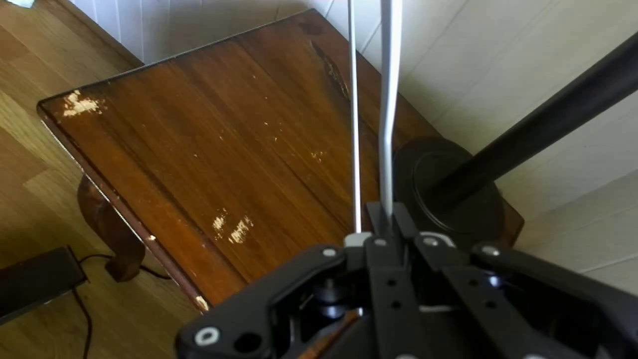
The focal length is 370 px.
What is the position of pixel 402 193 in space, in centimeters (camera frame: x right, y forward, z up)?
(8.9, 40.1, -1.2)

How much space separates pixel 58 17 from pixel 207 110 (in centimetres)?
90.1

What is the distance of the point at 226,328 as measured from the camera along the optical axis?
0.285ft

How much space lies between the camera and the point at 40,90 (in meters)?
0.864

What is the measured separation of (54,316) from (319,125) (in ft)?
2.046

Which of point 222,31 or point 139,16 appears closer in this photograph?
point 222,31

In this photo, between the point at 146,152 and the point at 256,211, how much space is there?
0.114m

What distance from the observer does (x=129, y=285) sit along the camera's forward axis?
0.734 m

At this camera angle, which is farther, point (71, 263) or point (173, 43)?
point (173, 43)

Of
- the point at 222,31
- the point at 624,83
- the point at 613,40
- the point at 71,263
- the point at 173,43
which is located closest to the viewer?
the point at 624,83

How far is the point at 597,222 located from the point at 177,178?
19.42 inches

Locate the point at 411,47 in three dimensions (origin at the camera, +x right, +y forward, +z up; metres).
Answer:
(0.133, 0.542, 0.200)

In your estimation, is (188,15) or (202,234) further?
(188,15)

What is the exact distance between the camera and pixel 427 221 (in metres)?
0.394

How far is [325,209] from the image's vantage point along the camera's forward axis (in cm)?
38.5

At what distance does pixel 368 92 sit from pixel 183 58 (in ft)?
0.784

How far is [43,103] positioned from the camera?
31.8cm

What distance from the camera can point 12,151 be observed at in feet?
2.563

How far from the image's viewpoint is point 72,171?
2.643ft

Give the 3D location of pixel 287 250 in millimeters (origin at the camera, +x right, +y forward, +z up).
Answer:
(-32, 347, -65)

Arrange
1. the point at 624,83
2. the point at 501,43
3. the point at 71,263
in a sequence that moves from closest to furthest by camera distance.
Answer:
the point at 624,83, the point at 501,43, the point at 71,263

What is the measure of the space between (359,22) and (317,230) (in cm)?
35.3

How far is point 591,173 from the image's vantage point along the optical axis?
1.655ft
